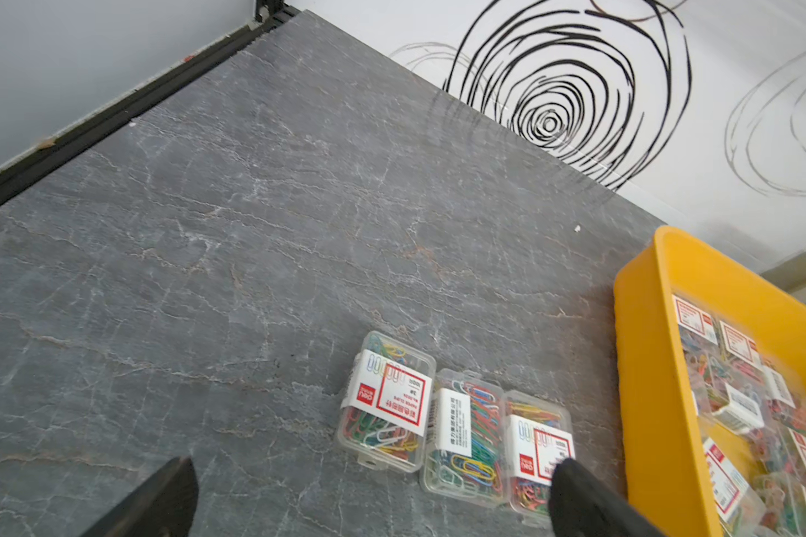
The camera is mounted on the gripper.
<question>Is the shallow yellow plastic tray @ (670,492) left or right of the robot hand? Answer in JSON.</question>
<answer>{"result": "right"}</answer>
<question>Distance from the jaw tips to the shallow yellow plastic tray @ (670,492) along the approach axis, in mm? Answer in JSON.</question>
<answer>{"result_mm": 81}</answer>
